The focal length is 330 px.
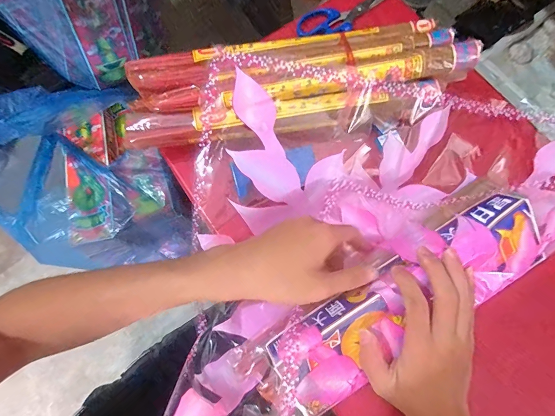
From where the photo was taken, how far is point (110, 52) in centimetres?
60.9

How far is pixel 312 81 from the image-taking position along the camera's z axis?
14.84 inches

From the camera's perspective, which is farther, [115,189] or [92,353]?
[92,353]

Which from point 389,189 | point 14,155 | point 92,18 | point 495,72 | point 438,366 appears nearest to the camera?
point 438,366

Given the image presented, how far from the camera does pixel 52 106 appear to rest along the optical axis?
0.576 metres

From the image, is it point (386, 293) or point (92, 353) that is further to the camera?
point (92, 353)

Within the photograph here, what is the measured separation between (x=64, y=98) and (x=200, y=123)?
1.160ft

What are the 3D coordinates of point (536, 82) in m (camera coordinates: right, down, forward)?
(0.659, -0.319, 0.842)

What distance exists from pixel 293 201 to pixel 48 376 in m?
0.869

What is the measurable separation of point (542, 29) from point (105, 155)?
1.140 meters

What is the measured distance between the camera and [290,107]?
388 millimetres

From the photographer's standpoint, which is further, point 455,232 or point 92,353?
point 92,353

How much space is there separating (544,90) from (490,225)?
0.736 m

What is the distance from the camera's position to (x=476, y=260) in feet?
1.115

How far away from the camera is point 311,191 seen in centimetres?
40.4

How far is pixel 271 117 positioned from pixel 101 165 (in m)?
0.435

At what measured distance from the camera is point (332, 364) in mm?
328

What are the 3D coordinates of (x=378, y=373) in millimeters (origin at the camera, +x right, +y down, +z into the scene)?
(98, 161, 323)

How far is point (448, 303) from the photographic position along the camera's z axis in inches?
12.18

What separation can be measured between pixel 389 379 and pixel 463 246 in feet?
0.492

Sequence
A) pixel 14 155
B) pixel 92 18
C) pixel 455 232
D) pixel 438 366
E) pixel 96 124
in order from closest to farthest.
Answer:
pixel 438 366 → pixel 455 232 → pixel 92 18 → pixel 96 124 → pixel 14 155

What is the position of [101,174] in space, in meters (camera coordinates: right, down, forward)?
(-0.344, -0.065, 0.647)

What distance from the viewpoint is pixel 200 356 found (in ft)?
1.346
